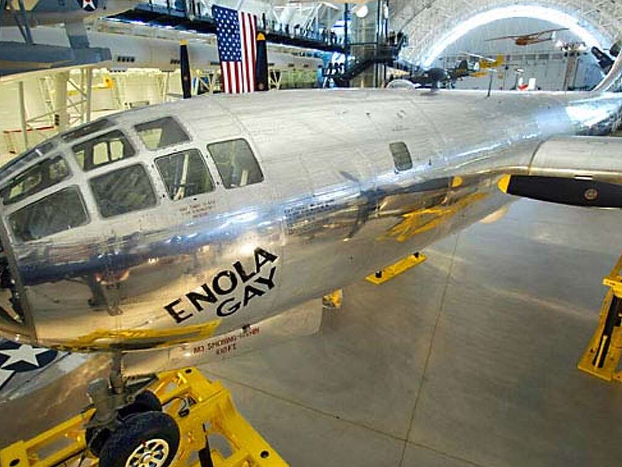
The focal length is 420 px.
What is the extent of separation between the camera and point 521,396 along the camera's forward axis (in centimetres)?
742

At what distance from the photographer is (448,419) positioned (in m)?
6.88

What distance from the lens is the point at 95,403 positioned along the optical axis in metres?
4.66

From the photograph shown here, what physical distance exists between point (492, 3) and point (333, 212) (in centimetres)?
8168

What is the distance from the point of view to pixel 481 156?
24.0ft

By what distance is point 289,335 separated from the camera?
5467 millimetres

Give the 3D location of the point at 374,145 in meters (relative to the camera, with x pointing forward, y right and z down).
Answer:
(5.63, 0.84, -1.17)

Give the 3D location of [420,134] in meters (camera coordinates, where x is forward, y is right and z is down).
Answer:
(6.37, 1.64, -1.48)

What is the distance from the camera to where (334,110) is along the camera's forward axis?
579 centimetres

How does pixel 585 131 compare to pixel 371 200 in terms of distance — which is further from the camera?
pixel 585 131

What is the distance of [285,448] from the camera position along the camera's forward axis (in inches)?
248

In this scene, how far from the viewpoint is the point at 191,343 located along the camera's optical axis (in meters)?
4.69

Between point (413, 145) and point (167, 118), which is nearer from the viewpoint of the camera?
point (167, 118)

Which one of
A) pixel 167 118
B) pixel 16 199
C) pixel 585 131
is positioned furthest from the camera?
pixel 585 131

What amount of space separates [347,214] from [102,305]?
9.38ft

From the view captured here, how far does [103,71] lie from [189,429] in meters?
35.5

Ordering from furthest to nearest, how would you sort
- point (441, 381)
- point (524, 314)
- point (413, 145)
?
point (524, 314) > point (441, 381) > point (413, 145)

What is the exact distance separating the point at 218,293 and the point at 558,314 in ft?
29.2

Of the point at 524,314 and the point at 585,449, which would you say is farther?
the point at 524,314

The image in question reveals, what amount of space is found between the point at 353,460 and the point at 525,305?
6.48m

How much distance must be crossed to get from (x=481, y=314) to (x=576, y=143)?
13.8ft

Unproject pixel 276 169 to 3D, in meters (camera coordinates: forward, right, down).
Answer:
(4.68, -0.39, -0.72)

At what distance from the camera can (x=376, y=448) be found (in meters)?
6.30
